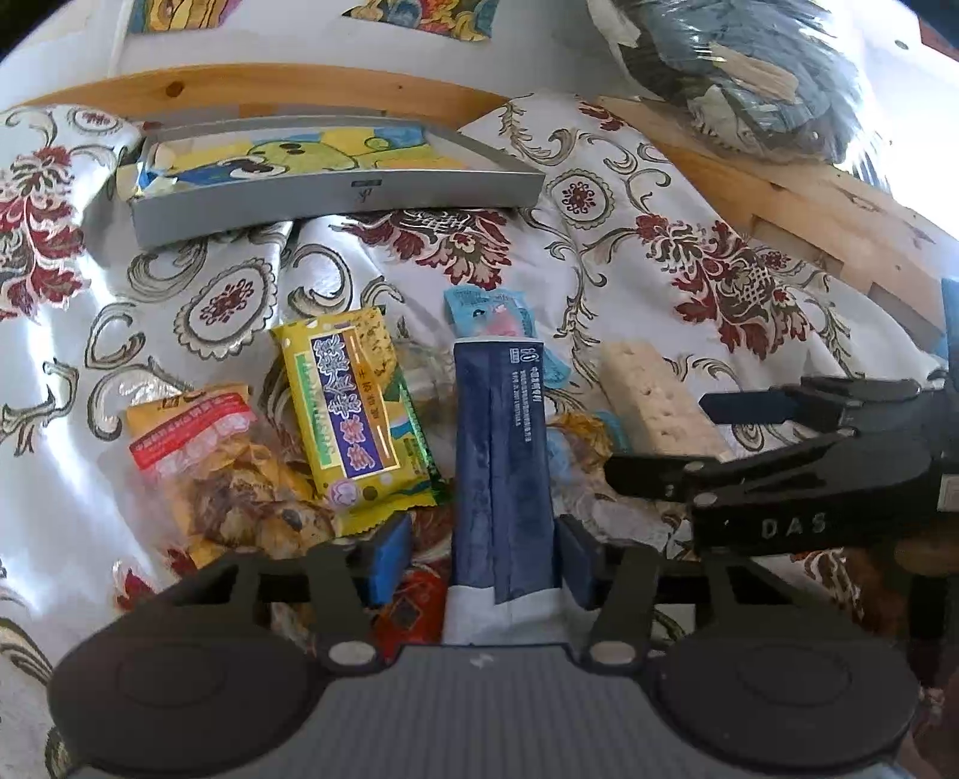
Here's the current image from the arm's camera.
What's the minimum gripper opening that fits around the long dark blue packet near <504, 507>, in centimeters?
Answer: 3.5 centimeters
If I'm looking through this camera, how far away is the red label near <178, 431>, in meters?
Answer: 0.157 meters
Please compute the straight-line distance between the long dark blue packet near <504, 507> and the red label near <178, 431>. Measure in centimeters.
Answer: 14.0 centimeters
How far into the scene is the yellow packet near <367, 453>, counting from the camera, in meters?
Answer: 0.181 meters
